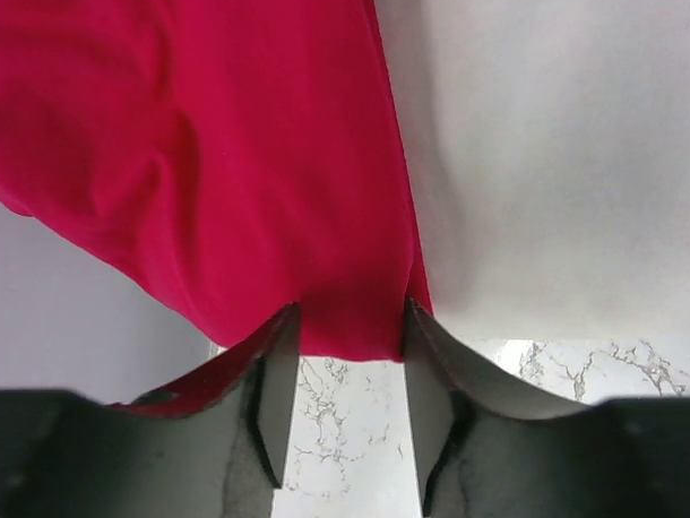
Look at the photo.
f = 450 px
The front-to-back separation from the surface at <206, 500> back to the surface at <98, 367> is 28.6 cm.
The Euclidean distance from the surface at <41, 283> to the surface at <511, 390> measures 30.7 cm.
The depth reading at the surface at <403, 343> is 14.0 cm.
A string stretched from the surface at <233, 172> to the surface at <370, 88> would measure 5.6 cm.
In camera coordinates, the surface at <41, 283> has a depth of 28.6 cm.
